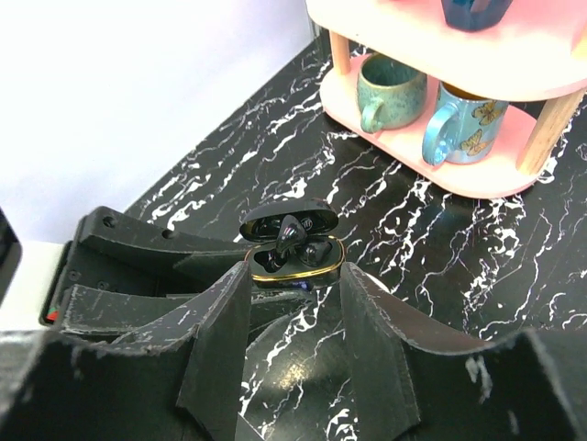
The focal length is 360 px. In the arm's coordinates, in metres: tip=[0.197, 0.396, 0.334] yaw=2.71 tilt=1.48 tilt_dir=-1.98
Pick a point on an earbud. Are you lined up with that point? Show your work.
Earbud: at (313, 253)
Where the gripper would land, going straight down: (360, 397)
Gap right in the picture ≈ 0.003 m
Gap up in the picture ≈ 0.025 m
Picture right, in the arm's axes = (cos(yaw), sin(yaw)) = (cos(2.71), sin(2.71)) = (-0.908, 0.418)
Picture up, in the arm's axes = (-sin(yaw), cos(yaw)) = (-0.418, -0.908)
Move = gap right × picture right + gap up × picture up = 0.003 × (-0.908, 0.418) + 0.025 × (-0.418, -0.908) = (-0.013, -0.021) m
New position = tip + move = (0.197, 0.396) + (-0.013, -0.021) = (0.184, 0.375) m
Length of the move = √((-0.013)² + (-0.021)²) = 0.025 m
Lined up (within 0.02 m)? 0.025 ≥ 0.02, so no
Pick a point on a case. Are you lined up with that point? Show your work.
Case: at (261, 224)
Where the gripper would land, going straight down: (360, 397)
Gap right in the picture ≈ -0.022 m
Gap up in the picture ≈ 0.040 m
Picture right, in the arm's axes = (cos(yaw), sin(yaw)) = (cos(2.71), sin(2.71)) = (-0.908, 0.418)
Picture up, in the arm's axes = (-sin(yaw), cos(yaw)) = (-0.418, -0.908)
Move = gap right × picture right + gap up × picture up = -0.022 × (-0.908, 0.418) + 0.040 × (-0.418, -0.908) = (0.003, -0.046) m
New position = tip + move = (0.197, 0.396) + (0.003, -0.046) = (0.200, 0.350) m
Length of the move = √(0.003² + (-0.046)²) = 0.046 m
Lined up (within 0.02 m)? 0.046 ≥ 0.02, so no
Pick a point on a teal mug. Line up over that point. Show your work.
Teal mug: at (402, 87)
Where the gripper would land, going straight down: (360, 397)
Gap right in the picture ≈ 0.106 m
Gap up in the picture ≈ 0.363 m
Picture right, in the arm's axes = (cos(yaw), sin(yaw)) = (cos(2.71), sin(2.71)) = (-0.908, 0.418)
Picture up, in the arm's axes = (-sin(yaw), cos(yaw)) = (-0.418, -0.908)
Move = gap right × picture right + gap up × picture up = 0.106 × (-0.908, 0.418) + 0.363 × (-0.418, -0.908) = (-0.248, -0.285) m
New position = tip + move = (0.197, 0.396) + (-0.248, -0.285) = (-0.051, 0.111) m
Length of the move = √((-0.248)² + (-0.285)²) = 0.378 m
Lined up to begin with (within 0.02 m)? 0.378 ≥ 0.02, so no
